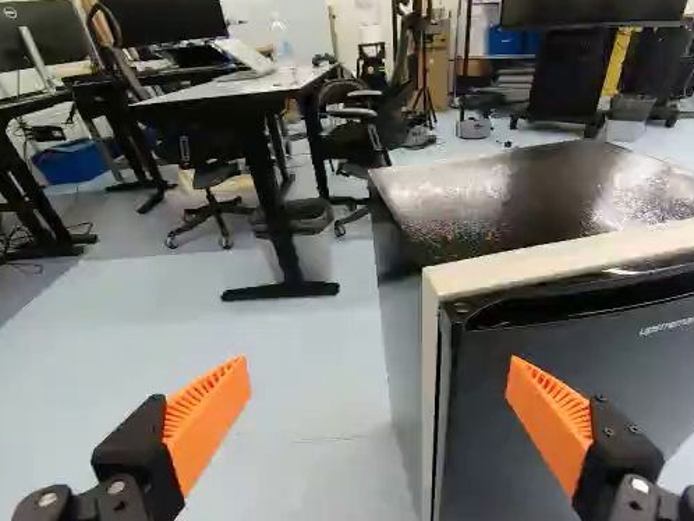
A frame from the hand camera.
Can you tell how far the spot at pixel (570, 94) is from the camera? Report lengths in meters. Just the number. 3.27
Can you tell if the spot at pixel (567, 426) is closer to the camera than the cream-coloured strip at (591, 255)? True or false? True.
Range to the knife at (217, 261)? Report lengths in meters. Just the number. No knife visible.
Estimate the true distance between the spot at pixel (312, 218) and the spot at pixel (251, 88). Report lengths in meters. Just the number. 0.53
